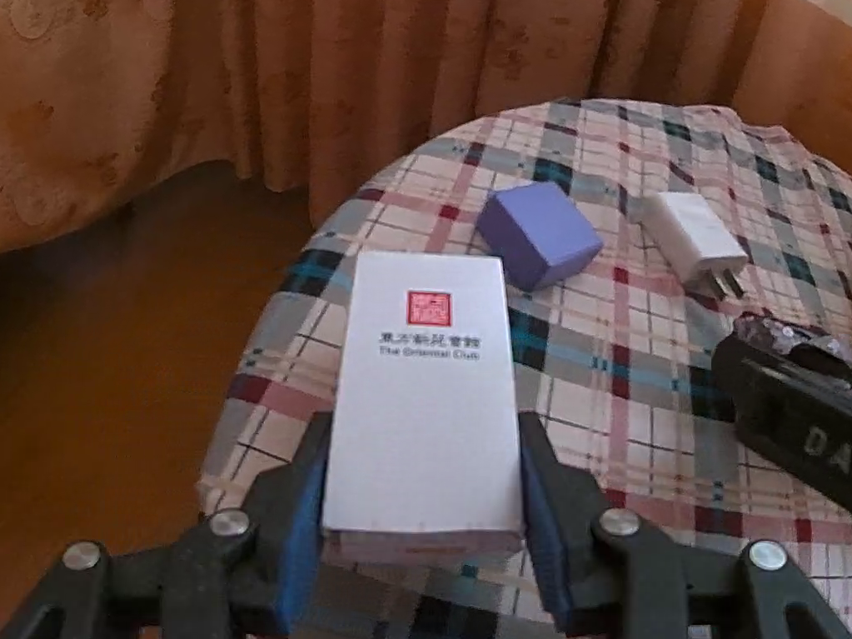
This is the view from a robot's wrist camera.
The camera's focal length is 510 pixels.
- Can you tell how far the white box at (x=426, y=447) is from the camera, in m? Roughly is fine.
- about 0.10 m
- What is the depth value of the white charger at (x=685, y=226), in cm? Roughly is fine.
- about 21 cm
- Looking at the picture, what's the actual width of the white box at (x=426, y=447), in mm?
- about 39 mm
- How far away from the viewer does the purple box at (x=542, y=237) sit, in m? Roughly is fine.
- about 0.19 m
